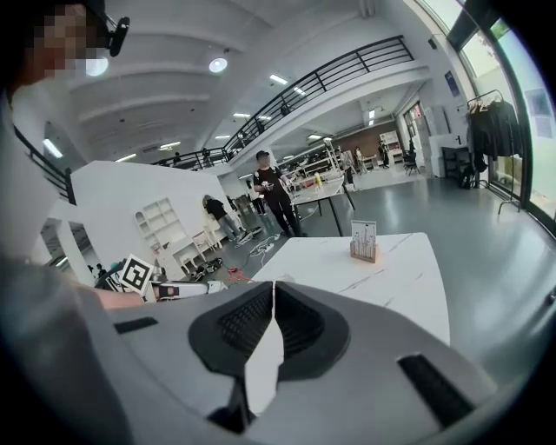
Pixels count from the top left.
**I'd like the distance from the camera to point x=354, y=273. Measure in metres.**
0.389 metres

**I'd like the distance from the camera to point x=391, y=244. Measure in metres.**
0.407 metres

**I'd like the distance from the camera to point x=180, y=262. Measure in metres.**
2.736 metres

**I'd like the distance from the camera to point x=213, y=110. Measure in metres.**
4.729 metres

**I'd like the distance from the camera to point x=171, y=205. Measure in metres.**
2.808 metres

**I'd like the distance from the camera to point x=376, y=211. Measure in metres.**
1.986 metres

